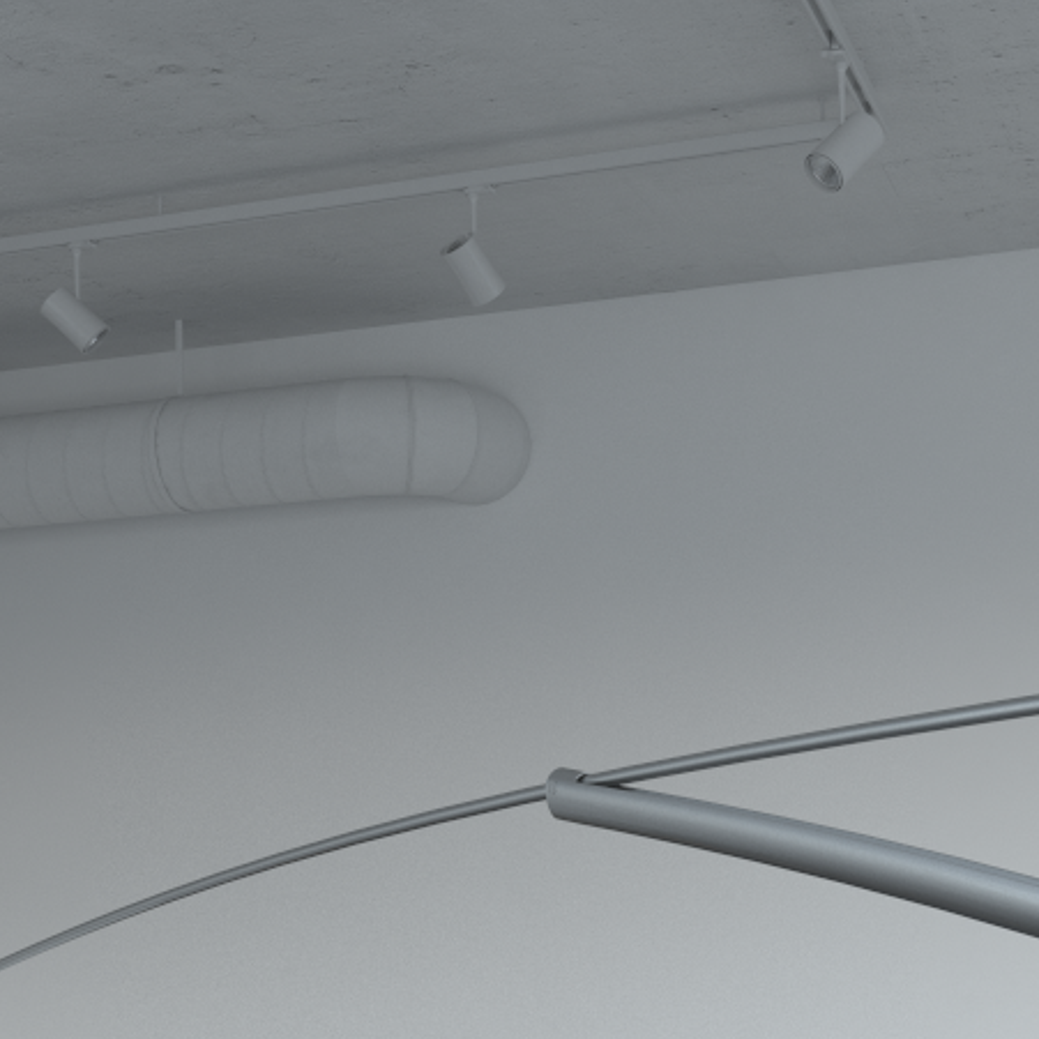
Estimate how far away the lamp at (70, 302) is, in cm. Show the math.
Edge pixels: (70, 245), (103, 337)
Real size ≈ 22.4 cm
Apparent size = √((103 − 70)² + (337 − 245)²) = 98 px
Focal length ≈ 2040 px
Depth = focal length × real size / apparent size = 2040 × 22.4 / 98 = 466.3 cm
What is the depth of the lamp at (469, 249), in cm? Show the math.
Edge pixels: (466, 190), (499, 295)
Real size ≈ 23.6 cm
Apparent size = √((499 − 466)² + (295 − 190)²) = 110 px
Depth = focal length × real size / apparent size = 2040 × 23.6 / 110 = 437.7 cm
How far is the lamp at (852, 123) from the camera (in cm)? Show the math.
Edge pixels: (847, 51), (818, 187)
Real size ≈ 25.4 cm
Apparent size = √((847 − 818)² + (187 − 51)²) = 139 px
Depth = focal length × real size / apparent size = 2040 × 25.4 / 139 = 372.8 cm
